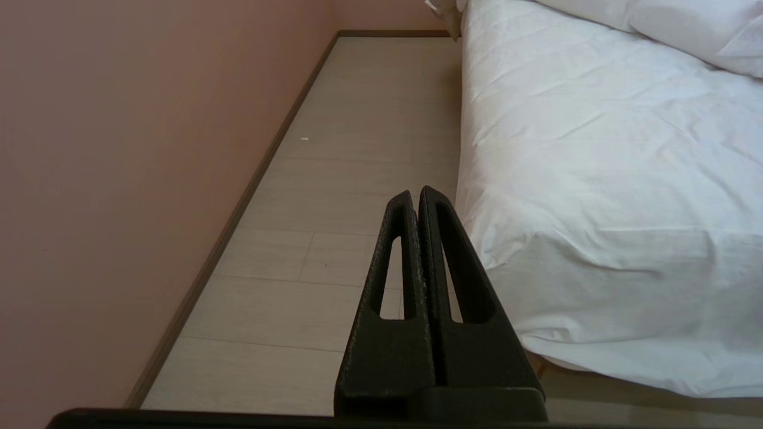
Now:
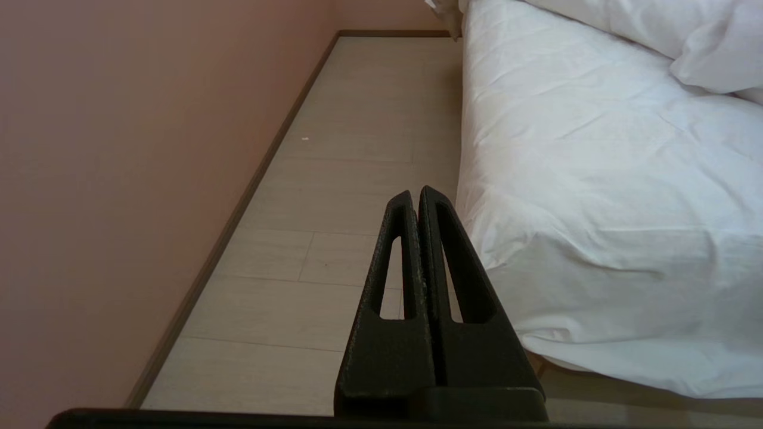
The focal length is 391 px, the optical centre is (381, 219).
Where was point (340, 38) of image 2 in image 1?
[339, 38]
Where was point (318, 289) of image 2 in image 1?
[317, 289]
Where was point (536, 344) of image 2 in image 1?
[536, 344]
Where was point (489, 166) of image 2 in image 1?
[488, 166]
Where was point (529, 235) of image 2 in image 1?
[528, 235]
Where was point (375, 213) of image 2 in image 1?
[374, 213]
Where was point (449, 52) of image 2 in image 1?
[449, 52]
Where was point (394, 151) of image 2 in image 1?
[394, 151]
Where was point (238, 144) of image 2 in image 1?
[237, 144]
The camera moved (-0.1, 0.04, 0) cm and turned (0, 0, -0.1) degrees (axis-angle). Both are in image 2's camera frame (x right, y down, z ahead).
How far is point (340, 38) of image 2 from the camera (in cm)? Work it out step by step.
Same point in image 1: (339, 38)
Lens distortion: small
With the camera's turn undone = (339, 38) rotated by (0, 0, 0.1) degrees = (339, 38)
Disparity in x = 339 - 340 = -1 px, too small to triangulate
Depth ≈ 256.4 cm
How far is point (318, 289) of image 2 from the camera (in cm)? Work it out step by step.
Same point in image 1: (317, 289)
Lens distortion: small
With the camera's turn undone = (317, 289) rotated by (0, 0, 0.1) degrees = (317, 289)
Disparity in x = 317 - 318 = -1 px, too small to triangulate
Depth ≈ 109.6 cm
